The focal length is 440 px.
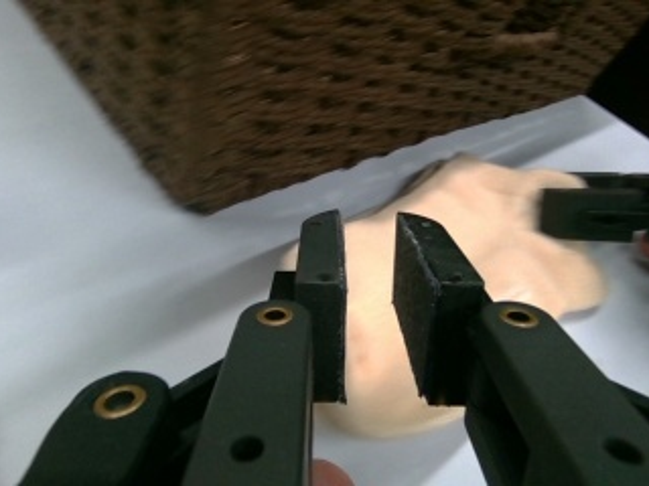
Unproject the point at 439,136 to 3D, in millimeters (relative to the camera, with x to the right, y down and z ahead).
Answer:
(68, -63, 260)

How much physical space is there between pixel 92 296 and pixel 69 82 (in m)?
0.115

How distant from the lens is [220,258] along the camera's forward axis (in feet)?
0.517

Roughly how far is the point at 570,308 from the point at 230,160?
15.8 centimetres

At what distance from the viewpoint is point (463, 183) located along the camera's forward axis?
205 mm

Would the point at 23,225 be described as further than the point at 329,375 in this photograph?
Yes

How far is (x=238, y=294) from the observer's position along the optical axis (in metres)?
0.150

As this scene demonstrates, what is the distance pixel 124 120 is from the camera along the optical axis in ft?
0.559

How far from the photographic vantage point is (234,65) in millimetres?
125

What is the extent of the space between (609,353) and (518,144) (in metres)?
0.150

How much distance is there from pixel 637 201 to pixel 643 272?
0.070 m

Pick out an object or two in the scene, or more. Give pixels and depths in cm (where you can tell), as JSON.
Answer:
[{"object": "sock", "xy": [461, 244]}, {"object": "basket", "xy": [321, 92], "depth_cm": 16.2}]

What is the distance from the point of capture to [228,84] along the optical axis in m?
0.128

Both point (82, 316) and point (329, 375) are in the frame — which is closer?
point (329, 375)

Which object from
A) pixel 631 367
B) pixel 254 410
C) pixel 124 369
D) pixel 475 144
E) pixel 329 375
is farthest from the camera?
pixel 475 144

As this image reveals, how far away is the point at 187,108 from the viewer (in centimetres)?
13.2

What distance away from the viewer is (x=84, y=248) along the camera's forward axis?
143 millimetres

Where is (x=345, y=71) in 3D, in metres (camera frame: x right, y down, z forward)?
(0.008, -0.063, 0.162)
